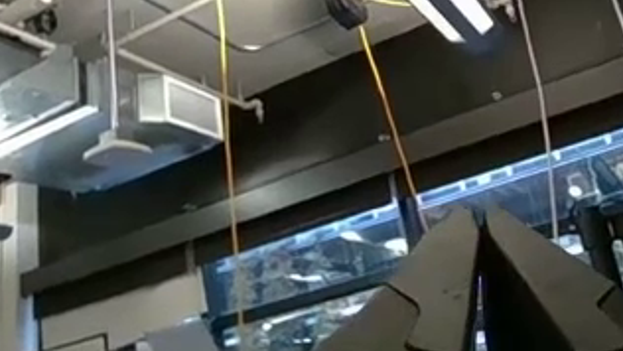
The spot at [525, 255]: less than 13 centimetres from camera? Yes.
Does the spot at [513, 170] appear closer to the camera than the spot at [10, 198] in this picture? Yes.
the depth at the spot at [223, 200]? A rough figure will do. Approximately 373 centimetres.
